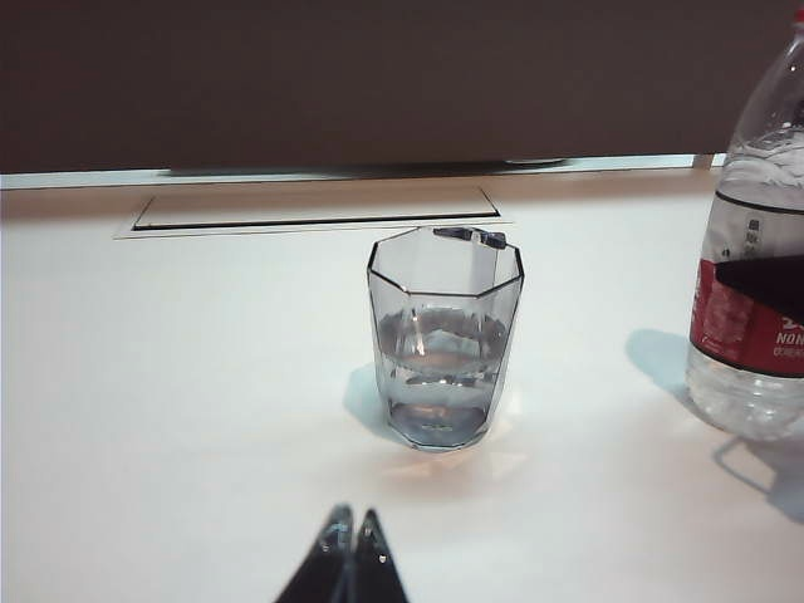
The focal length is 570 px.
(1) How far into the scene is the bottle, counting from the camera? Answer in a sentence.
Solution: The bottle is at a depth of 29.9 centimetres.
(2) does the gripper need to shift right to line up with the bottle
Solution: yep
